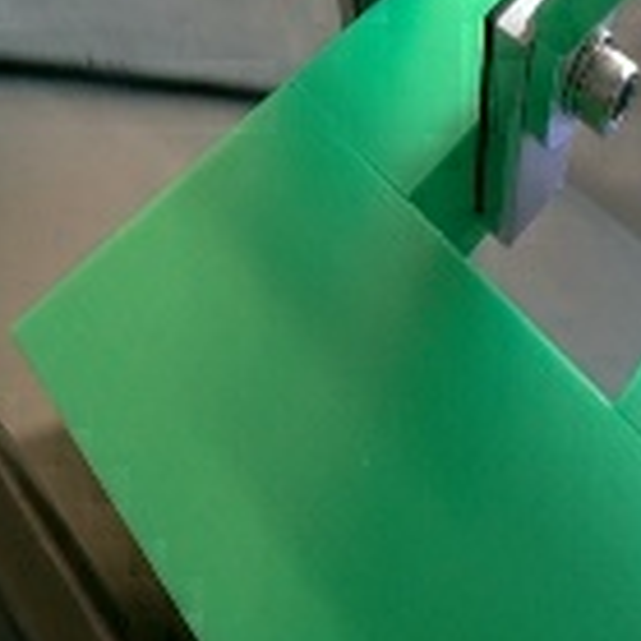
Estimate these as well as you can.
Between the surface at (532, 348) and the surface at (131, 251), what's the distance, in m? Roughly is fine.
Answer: 0.06 metres.
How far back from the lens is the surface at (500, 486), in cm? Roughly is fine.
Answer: 9 centimetres.
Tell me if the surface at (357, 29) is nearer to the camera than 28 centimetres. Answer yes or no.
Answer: Yes.
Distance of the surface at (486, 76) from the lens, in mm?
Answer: 113 millimetres.
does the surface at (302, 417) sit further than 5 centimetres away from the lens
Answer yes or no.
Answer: Yes.
